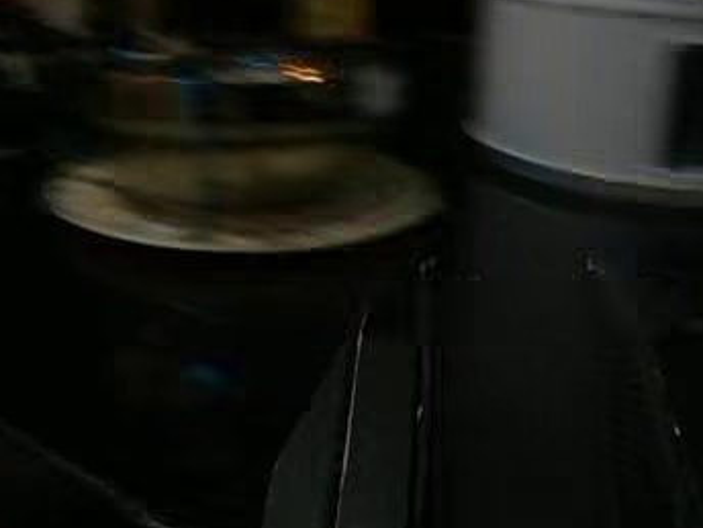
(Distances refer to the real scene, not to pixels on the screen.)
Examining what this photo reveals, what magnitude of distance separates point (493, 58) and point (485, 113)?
1.55 inches

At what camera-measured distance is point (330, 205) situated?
43.3 centimetres

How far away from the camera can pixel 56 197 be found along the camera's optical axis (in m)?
0.427

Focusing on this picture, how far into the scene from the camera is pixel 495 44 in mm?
536

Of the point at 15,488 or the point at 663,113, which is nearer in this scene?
the point at 15,488

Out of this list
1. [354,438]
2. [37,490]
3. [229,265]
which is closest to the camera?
[354,438]

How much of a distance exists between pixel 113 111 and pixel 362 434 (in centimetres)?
34.6

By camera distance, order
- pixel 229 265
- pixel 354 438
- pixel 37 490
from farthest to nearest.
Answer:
1. pixel 229 265
2. pixel 37 490
3. pixel 354 438

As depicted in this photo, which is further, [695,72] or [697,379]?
[695,72]

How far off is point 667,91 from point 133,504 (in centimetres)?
39.4

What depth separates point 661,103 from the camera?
19.18 inches

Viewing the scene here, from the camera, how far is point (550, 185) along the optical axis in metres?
0.518

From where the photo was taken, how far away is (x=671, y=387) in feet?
0.262

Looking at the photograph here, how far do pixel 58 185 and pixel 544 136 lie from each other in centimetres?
28.7

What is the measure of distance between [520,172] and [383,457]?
47.6 cm

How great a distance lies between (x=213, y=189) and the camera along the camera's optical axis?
0.399 metres

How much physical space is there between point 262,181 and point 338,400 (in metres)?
0.323

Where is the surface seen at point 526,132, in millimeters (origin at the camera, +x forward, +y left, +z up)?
(524, -114, 86)

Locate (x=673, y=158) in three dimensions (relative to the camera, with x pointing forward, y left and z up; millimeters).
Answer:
(505, -206, 67)

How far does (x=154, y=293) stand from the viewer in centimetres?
33.6

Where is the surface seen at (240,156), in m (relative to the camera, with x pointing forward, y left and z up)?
(0.392, 0.051, 0.051)

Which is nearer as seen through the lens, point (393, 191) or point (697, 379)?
point (697, 379)

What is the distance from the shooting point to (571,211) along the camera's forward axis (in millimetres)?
473
